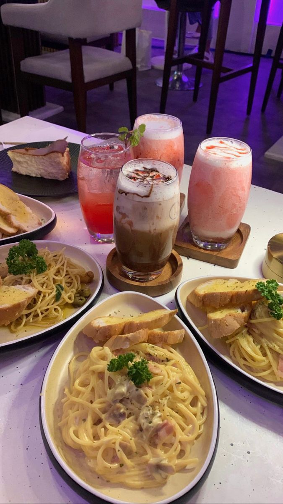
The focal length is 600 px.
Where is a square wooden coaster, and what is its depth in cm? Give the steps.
Location: (213, 256)
Edges: (175, 244), (243, 249)
Size in the image = √((243 - 175)² + (249 - 244)²) = 68 px
Real size ≈ 9.6 cm
Depth = focal length · real size / size in the image = 600 · 9.6 / 68 = 84.7 cm
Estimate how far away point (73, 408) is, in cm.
60.6
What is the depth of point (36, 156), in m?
0.960
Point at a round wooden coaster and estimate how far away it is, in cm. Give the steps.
Location: (144, 287)
Edges: (106, 274), (180, 276)
Size in the image = √((180 - 106)² + (276 - 274)²) = 74 px
Real size ≈ 9.6 cm
Depth = focal length · real size / size in the image = 600 · 9.6 / 74 = 77.8 cm
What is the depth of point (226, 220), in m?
0.801
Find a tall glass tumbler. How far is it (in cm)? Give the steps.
Location: (146, 216)
Edges: (141, 281), (150, 159)
Size in the image = √((150 - 141)² + (281 - 159)²) = 122 px
Real size ≈ 14.7 cm
Depth = focal length · real size / size in the image = 600 · 14.7 / 122 = 72.3 cm
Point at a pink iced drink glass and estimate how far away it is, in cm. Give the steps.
Location: (218, 190)
Edges: (209, 249), (227, 138)
Size in the image = √((227 - 209)² + (249 - 138)²) = 112 px
Real size ≈ 14.8 cm
Depth = focal length · real size / size in the image = 600 · 14.8 / 112 = 79.3 cm
